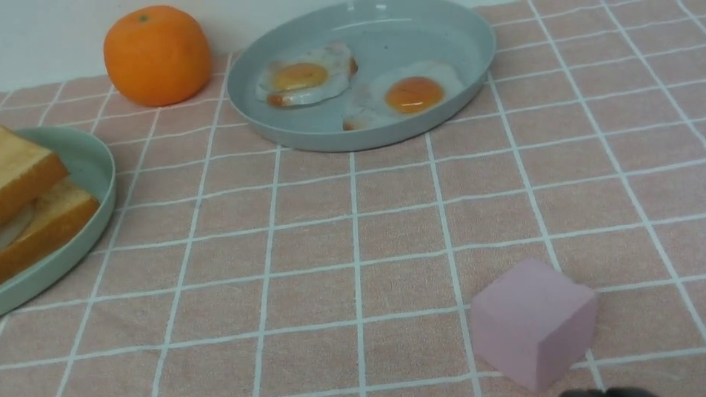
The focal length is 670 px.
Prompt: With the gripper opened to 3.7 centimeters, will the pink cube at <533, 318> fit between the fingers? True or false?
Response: false

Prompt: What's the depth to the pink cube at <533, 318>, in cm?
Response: 25.6 centimeters

